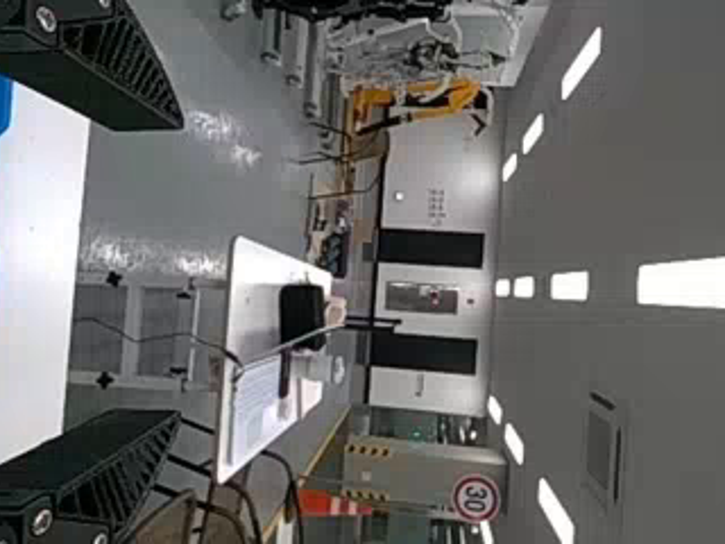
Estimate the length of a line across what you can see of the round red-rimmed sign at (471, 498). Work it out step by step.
Physical span ≈ 43.0 cm
Endpoints: (454, 498), (499, 498)
Span in the image = 499 - 454 = 45 px
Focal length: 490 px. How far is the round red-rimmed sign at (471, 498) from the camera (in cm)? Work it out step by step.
Distance from the camera = focal length · physical span / span in the image = 490 · 43.0 / 45 = 468.2 cm
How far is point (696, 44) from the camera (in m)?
3.008
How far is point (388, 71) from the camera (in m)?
5.106
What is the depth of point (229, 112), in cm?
281.5
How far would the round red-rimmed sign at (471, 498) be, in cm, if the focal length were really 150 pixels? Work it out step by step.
Distance from the camera = focal length · physical span / span in the image = 150 · 43.0 / 45 = 143.3 cm
